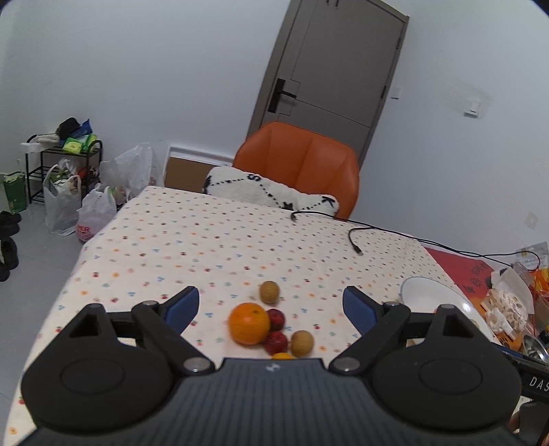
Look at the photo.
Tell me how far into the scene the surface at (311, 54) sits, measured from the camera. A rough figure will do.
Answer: Approximately 1.4 m
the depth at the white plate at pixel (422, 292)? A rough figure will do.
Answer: Approximately 0.4 m
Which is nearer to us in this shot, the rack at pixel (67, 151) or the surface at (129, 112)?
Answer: The rack at pixel (67, 151)
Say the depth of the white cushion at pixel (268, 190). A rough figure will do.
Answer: Approximately 0.9 m
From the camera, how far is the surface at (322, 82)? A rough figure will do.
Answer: Approximately 1.5 m
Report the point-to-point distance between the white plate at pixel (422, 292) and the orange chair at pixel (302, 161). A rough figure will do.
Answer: Approximately 0.7 m
